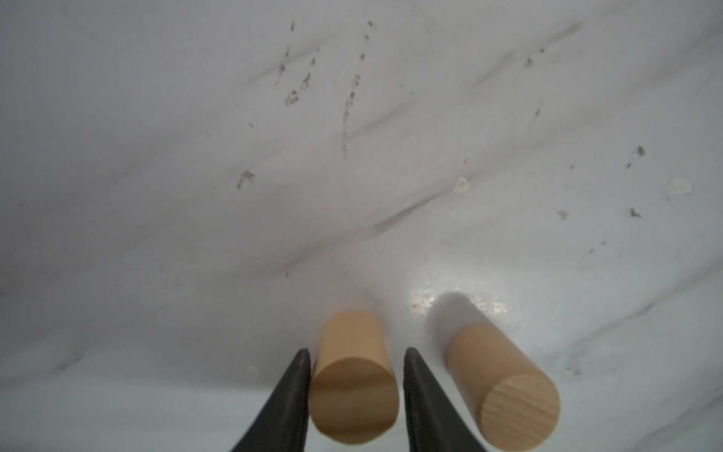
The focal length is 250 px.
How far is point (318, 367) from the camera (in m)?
0.084
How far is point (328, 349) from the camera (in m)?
0.089
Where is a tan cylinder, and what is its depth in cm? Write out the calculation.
Location: (352, 390)
Edge pixels: (310, 387), (391, 368)
Apparent size = sqrt((391 - 310)**2 + (387 - 368)**2) = 83 px
Physical size ~ 2.7 cm
Distance = focal length * physical size / apparent size = 250 * 2.7 / 83 = 8.1 cm
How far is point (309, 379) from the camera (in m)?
0.088
